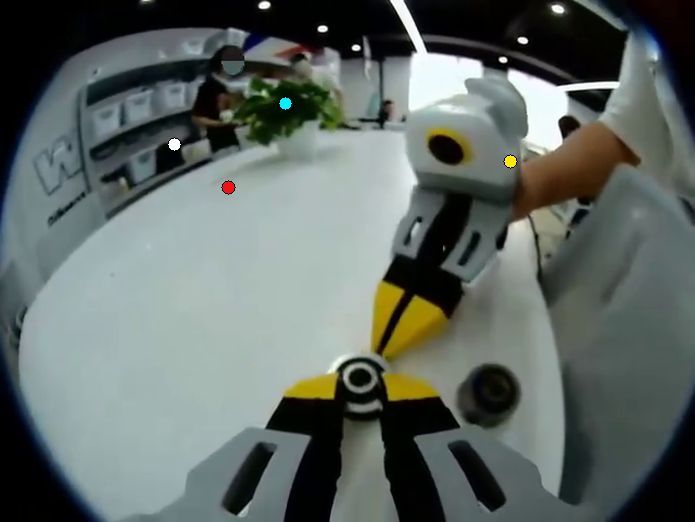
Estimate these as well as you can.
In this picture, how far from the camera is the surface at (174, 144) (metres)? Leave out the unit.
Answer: 1.380
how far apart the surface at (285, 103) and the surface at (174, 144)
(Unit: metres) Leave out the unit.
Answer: 1.779
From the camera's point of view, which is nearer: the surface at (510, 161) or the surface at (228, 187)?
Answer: surface at (510, 161)
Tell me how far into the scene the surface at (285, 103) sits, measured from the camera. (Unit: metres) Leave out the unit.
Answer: 0.526
